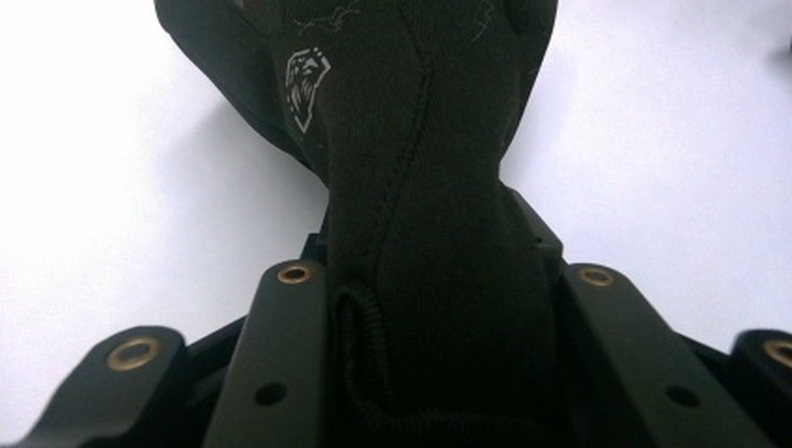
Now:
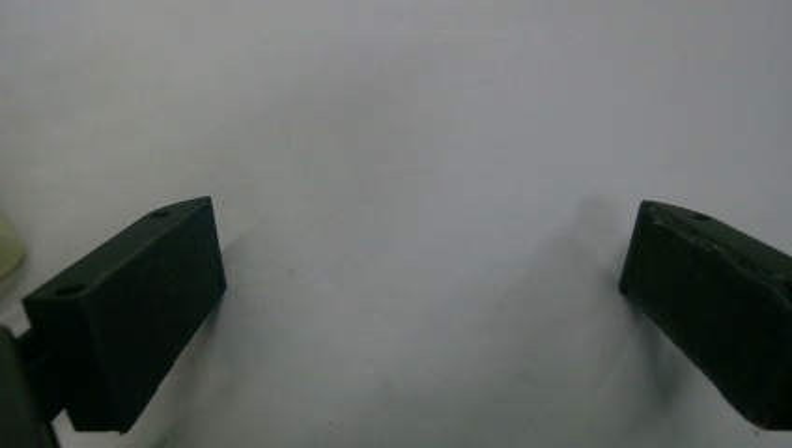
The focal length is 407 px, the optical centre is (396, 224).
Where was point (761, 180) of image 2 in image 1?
out of view
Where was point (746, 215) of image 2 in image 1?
out of view
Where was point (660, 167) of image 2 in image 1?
out of view
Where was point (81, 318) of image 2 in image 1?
on the gripper
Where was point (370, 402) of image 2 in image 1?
out of view
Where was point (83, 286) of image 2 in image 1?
on the gripper
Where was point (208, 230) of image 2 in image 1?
on the gripper
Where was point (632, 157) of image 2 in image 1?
out of view
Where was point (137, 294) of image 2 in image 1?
on the gripper
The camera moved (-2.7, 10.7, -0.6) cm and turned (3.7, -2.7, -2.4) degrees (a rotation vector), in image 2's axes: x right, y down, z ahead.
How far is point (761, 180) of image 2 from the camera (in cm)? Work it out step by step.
Match in image 1: out of view, so can't triangulate
Depth by eye: about 11.1 cm
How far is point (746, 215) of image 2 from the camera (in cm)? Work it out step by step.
Match in image 1: out of view, so can't triangulate
Depth by eye: about 10.7 cm
